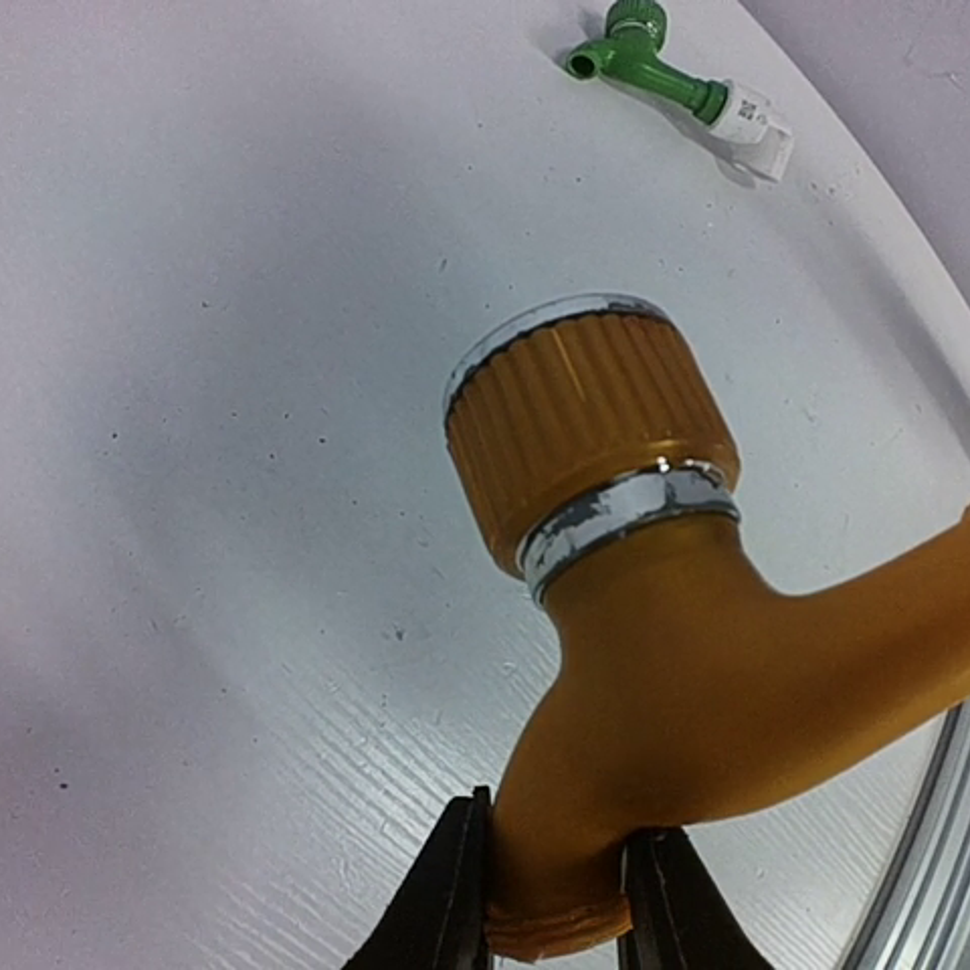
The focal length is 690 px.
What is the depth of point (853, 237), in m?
0.474
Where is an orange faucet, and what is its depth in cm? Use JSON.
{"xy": [710, 696], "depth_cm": 7.1}
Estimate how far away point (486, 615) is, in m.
0.230
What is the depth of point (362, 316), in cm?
23.8
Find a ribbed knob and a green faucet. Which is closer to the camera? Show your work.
Ribbed knob: at (593, 399), depth ≈ 8.1 cm
Green faucet: at (625, 55), depth ≈ 34.8 cm
Compare the depths: 8.1 < 34.8
Answer: ribbed knob
